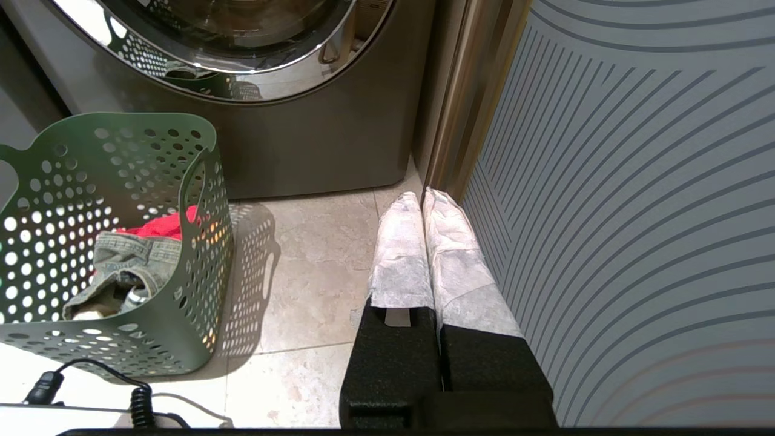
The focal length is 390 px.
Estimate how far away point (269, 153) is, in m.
0.840
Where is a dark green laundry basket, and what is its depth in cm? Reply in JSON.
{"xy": [114, 170], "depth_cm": 72.7}
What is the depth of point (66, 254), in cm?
64.8
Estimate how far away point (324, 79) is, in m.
0.720
